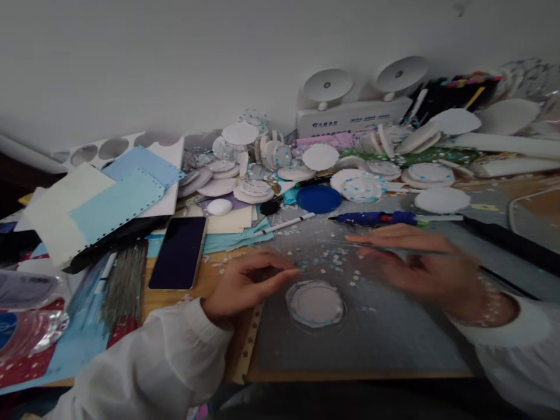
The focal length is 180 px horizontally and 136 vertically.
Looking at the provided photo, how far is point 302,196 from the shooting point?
1.239 feet

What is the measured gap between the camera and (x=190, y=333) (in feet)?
0.601

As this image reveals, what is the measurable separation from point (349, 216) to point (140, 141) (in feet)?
1.625

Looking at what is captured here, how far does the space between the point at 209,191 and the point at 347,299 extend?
0.318 metres

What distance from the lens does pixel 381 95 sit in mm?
422

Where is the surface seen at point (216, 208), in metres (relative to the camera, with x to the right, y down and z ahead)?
(-0.125, -0.003, 0.348)

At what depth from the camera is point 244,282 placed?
0.684 ft

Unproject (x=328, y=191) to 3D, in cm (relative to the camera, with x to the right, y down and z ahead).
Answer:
(9.5, -5.0, 38.6)

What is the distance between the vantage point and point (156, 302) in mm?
258

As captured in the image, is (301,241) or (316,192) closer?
(301,241)

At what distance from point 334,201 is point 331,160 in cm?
10.7

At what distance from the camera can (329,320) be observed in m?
0.239

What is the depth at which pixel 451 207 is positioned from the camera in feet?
1.034

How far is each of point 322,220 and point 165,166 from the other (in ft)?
1.122

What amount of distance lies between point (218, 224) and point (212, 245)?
5.2 centimetres

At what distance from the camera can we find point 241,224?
0.334m

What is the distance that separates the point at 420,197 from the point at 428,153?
17.1 cm

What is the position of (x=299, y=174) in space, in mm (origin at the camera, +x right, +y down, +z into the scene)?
(39, -100, 401)

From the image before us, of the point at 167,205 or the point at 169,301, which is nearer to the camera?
the point at 169,301

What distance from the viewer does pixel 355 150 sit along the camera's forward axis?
1.393ft

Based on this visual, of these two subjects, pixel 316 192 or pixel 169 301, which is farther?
pixel 316 192

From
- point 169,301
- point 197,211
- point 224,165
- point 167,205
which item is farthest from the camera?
point 224,165

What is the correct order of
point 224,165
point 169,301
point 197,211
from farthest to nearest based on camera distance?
point 224,165 > point 197,211 > point 169,301
